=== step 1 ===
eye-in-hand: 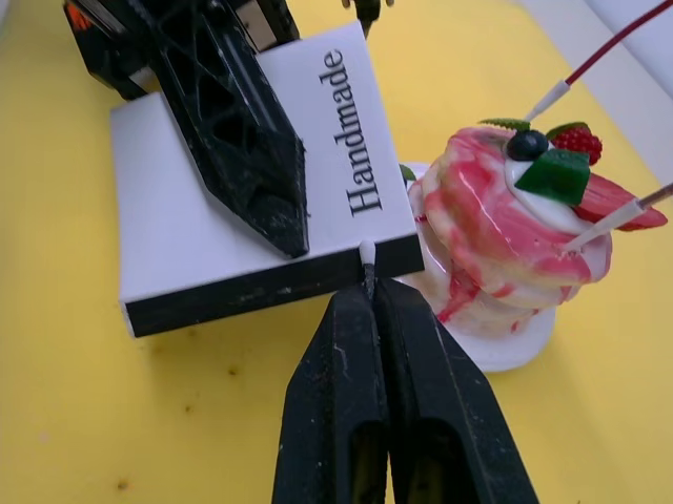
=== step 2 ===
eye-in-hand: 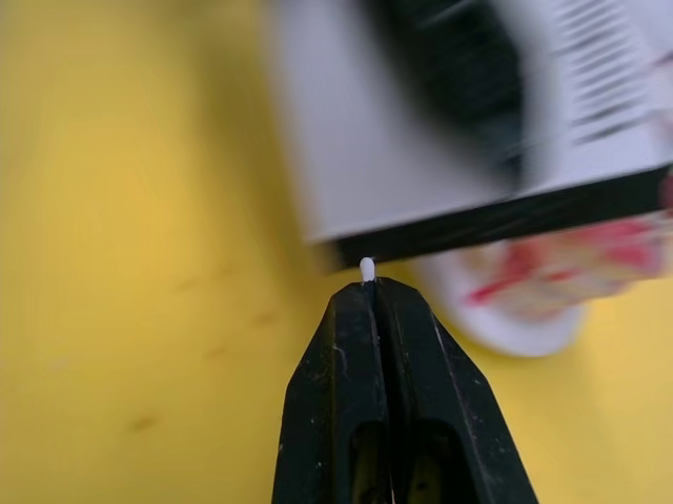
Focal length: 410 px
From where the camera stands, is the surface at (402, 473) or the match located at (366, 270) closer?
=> The surface at (402, 473).
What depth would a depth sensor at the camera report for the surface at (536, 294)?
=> 17.3 centimetres.
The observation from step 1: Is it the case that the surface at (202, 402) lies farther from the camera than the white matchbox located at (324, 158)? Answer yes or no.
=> Yes.
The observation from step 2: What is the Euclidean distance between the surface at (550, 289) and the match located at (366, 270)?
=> 10.8 centimetres.
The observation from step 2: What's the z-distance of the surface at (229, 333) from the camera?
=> 14.0 centimetres.
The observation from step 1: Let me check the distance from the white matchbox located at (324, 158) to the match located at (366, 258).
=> 3.1 centimetres.
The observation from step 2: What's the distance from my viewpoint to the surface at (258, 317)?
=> 14.5 centimetres.
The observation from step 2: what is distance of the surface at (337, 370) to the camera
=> 6.5 centimetres.
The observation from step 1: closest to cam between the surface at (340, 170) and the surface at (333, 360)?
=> The surface at (333, 360).
